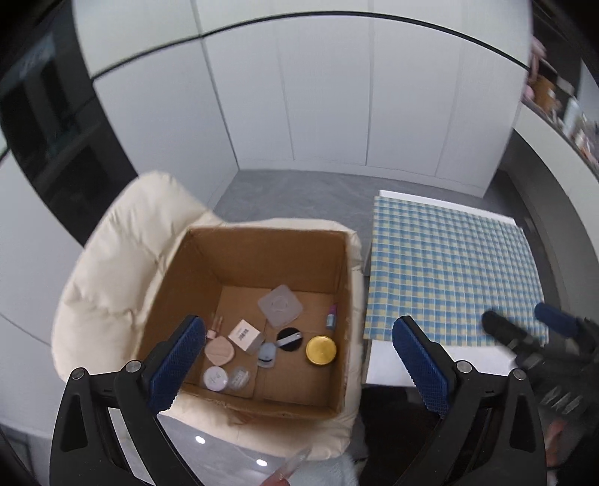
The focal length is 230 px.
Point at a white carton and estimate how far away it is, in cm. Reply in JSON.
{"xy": [245, 334], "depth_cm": 43.4}
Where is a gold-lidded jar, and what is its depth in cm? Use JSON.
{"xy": [321, 349], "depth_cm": 39.7}
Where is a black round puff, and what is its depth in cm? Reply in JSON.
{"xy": [288, 339], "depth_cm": 45.1}
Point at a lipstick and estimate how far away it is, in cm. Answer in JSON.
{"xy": [331, 317], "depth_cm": 48.2}
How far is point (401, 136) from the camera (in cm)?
110.9
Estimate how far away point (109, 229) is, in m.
0.354
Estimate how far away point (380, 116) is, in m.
1.048
